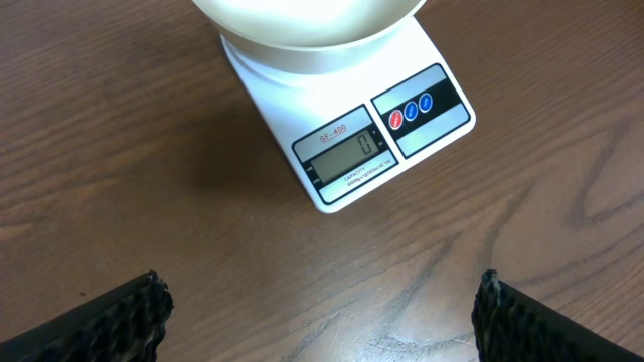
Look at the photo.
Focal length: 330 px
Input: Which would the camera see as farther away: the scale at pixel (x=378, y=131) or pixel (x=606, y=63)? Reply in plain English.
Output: Between the scale at pixel (x=378, y=131) and pixel (x=606, y=63), the one lying at greater depth is pixel (x=606, y=63).
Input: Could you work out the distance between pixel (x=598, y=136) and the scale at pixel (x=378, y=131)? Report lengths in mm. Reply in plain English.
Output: The 3D distance between pixel (x=598, y=136) and the scale at pixel (x=378, y=131) comes to 199 millimeters.
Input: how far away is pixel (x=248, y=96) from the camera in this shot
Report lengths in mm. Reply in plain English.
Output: Pixel (x=248, y=96) is at a depth of 277 millimeters.
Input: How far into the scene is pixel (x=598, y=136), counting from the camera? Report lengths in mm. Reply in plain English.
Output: Measured from the camera, pixel (x=598, y=136) is 283 millimeters away.
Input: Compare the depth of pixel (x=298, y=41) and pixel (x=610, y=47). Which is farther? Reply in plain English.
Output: Between pixel (x=610, y=47) and pixel (x=298, y=41), the one that lies farther from the camera is pixel (x=610, y=47).
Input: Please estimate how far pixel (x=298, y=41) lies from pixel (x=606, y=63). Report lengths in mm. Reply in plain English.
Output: The real-world distance between pixel (x=298, y=41) and pixel (x=606, y=63) is approximately 283 millimeters.
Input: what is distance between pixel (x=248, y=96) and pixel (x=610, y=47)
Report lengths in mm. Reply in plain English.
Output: Measured in 3D, the distance from pixel (x=248, y=96) to pixel (x=610, y=47) is 335 millimeters.
